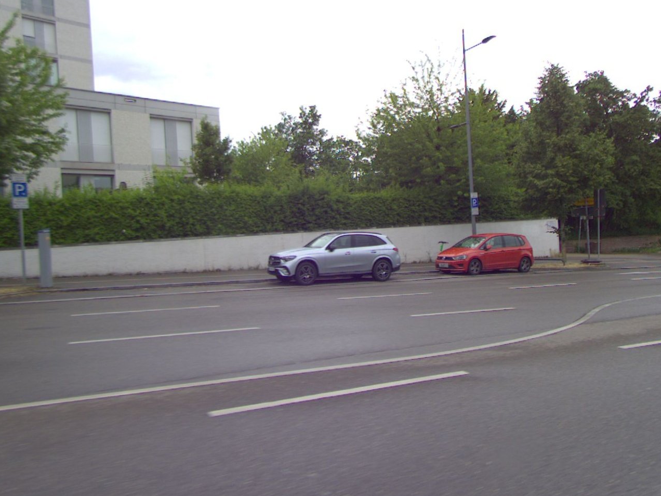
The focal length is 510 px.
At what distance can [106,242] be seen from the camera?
19561 mm

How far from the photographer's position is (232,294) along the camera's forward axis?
13.0m

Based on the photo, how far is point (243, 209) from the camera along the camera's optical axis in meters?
22.5

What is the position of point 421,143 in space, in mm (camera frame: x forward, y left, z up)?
(28633, -5097, 5625)

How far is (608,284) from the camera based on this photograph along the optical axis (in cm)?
1569

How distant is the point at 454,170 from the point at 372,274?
12.5m

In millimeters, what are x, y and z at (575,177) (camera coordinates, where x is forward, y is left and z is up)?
(23127, -10965, 3035)

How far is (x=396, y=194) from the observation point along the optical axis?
2650 cm

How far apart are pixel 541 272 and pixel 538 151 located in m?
6.93

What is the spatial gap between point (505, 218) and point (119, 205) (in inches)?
829

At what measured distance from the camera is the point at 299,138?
5983 cm

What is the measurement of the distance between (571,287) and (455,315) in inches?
267

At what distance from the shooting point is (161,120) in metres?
31.8

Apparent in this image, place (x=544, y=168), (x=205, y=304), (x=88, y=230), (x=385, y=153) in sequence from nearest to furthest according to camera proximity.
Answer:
(x=205, y=304)
(x=88, y=230)
(x=544, y=168)
(x=385, y=153)

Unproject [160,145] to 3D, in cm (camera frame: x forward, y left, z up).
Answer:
(3173, 1067, 614)

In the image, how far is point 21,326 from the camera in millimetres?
8055

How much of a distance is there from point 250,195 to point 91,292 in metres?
10.3

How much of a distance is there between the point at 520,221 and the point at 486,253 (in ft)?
38.9

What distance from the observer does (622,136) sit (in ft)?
130

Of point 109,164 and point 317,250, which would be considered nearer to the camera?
point 317,250

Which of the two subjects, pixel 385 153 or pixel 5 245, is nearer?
pixel 5 245

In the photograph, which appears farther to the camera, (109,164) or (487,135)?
(109,164)

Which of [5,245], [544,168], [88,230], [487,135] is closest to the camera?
[5,245]
